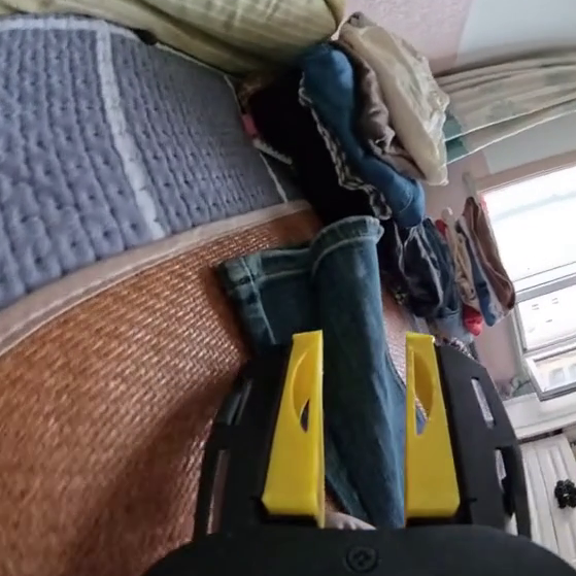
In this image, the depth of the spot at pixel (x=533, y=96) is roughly 1.5 m.
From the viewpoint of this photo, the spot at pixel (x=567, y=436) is 1.6 m away.
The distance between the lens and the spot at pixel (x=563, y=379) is 2.0 m.
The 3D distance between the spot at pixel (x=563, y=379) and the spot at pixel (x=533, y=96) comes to 2.9 m.
